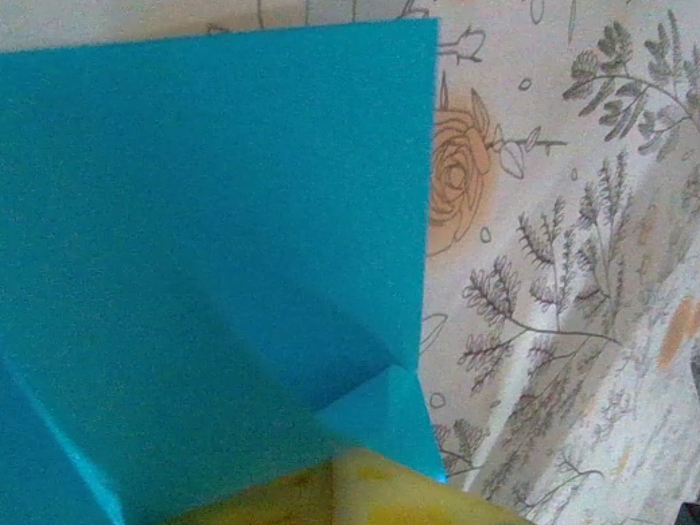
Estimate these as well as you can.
Query: Find the depth of the paper at 156,228.
Result: The camera is 5.9 cm from the paper at 156,228.
Query: Find the depth of the surface at 594,436.
Result: The camera is 21.2 cm from the surface at 594,436.
Query: Find the depth of the surface at 166,401.
Result: The camera is 6.8 cm from the surface at 166,401.
Query: Find the depth of the surface at 587,487.
Result: The camera is 22.9 cm from the surface at 587,487.
Query: Find the depth of the surface at 601,97.
Result: The camera is 13.0 cm from the surface at 601,97.
Query: Find the depth of the surface at 416,81.
Result: The camera is 8.1 cm from the surface at 416,81.
Query: How far is it from the surface at 587,487 over to the paper at 156,228?
Result: I get 23.5 cm.
Query: Distance of the surface at 641,335 from the lens?
Result: 21.8 cm, roughly.
